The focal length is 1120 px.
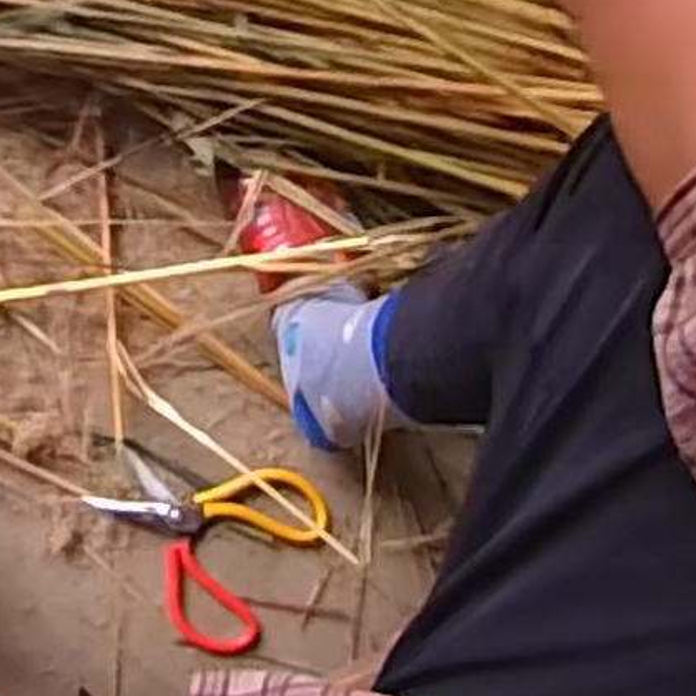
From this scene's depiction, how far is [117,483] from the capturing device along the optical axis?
0.836 metres

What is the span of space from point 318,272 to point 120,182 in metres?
0.168

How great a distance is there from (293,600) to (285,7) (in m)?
0.436

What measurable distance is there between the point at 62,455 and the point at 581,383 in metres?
0.497

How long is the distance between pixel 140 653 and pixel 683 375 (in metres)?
0.601

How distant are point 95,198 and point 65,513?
236 millimetres

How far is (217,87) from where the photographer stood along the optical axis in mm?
794

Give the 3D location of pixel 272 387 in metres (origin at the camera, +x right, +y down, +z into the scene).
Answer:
(-0.059, 0.030, 0.865)

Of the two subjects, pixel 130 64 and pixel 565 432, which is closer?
pixel 565 432

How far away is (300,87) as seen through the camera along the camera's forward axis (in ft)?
2.658

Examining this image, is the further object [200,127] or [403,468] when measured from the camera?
[403,468]

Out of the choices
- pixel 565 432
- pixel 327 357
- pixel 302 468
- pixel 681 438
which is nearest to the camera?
pixel 681 438

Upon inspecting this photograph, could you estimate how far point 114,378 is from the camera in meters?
0.834

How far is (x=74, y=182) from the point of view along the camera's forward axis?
32.50 inches

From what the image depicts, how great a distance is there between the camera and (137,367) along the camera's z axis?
0.842m

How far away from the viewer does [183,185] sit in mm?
854

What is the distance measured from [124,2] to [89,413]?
28.7 cm

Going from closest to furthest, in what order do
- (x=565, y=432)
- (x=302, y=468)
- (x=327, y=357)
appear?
1. (x=565, y=432)
2. (x=327, y=357)
3. (x=302, y=468)

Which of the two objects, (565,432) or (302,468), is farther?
(302,468)

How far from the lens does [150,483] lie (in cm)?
83.8

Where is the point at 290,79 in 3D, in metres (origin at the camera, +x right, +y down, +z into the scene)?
(-0.042, -0.181, 0.807)

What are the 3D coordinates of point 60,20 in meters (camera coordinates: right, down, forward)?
(-0.194, -0.217, 0.773)

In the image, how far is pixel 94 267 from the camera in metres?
0.833
